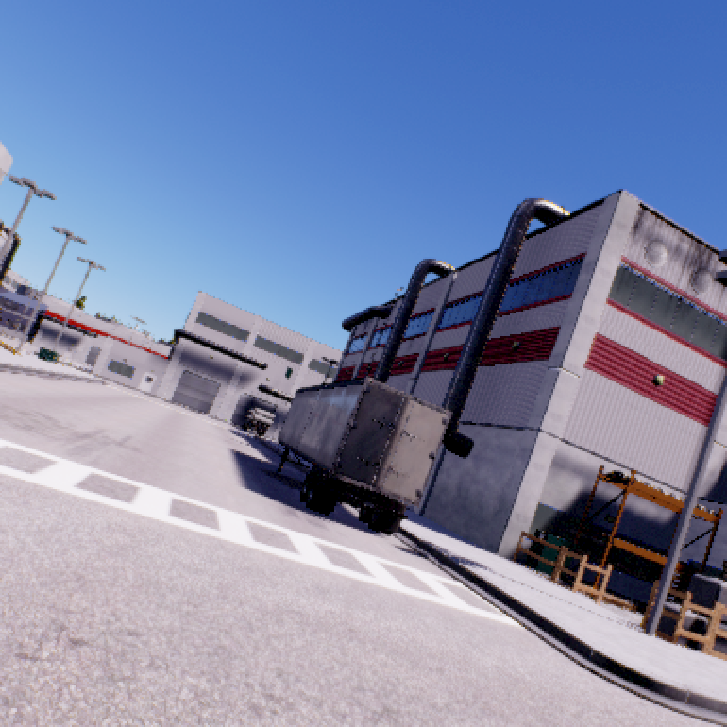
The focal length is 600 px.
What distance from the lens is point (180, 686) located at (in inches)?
162

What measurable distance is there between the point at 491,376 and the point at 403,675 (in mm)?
23122

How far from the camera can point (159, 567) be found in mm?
6720

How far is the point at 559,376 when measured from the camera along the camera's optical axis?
2234 centimetres

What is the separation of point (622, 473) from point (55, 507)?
19.3 metres

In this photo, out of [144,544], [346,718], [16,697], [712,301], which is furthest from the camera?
[712,301]

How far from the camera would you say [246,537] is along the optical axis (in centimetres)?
1007

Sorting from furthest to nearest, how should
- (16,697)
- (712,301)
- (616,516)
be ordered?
1. (712,301)
2. (616,516)
3. (16,697)

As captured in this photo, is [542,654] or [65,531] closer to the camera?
[65,531]

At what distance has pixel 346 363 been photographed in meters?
59.9

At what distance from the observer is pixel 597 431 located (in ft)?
75.2

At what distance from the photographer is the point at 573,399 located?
74.4 feet

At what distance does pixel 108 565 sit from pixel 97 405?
950 inches

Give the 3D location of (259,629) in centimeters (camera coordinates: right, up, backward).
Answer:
(-98, -260, -578)

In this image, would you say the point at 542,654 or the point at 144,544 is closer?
the point at 144,544

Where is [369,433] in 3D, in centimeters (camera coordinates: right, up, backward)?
(22, -194, -1621)

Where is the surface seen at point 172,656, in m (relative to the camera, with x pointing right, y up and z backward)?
(-1.42, -2.23, -4.56)

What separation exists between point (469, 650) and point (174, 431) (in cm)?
2411

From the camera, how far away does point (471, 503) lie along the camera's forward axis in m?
25.0

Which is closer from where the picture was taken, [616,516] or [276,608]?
[276,608]

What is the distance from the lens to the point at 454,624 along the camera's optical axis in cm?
892

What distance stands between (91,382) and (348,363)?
22.1 meters

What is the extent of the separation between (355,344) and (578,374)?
38.3 m
